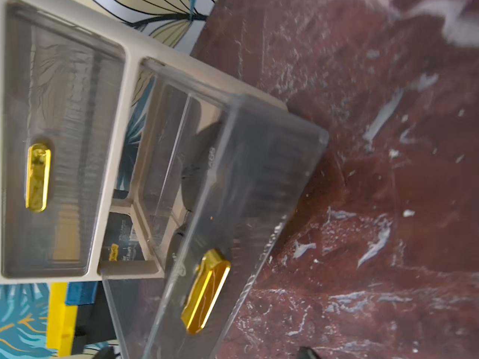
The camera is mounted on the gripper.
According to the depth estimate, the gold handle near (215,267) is 0.128 m from the camera.
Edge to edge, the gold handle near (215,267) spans 0.015 m.
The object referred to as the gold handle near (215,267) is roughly 0.048 m long.
